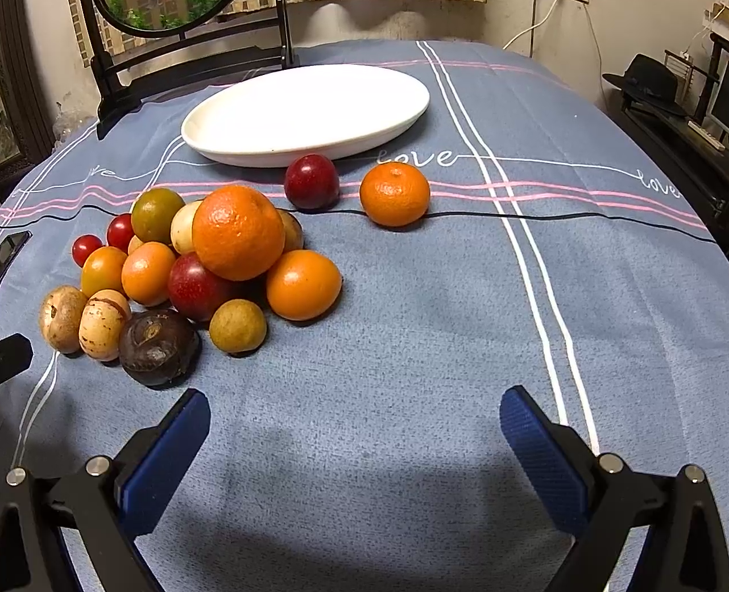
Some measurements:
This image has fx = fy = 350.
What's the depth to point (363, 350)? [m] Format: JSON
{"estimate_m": 0.166}
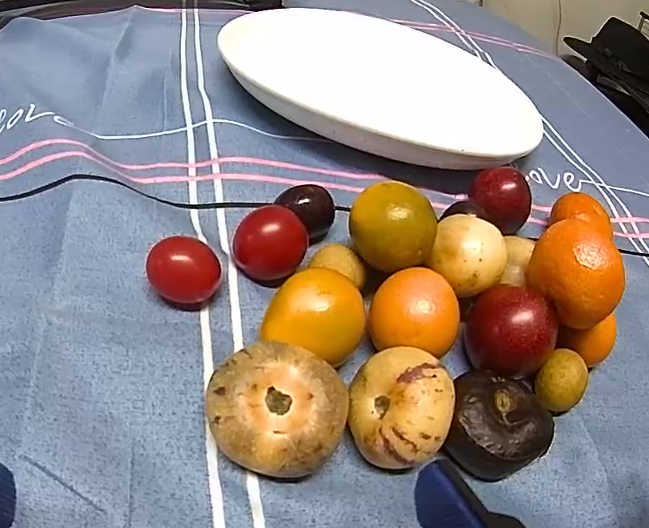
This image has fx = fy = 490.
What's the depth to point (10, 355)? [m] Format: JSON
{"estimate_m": 0.160}
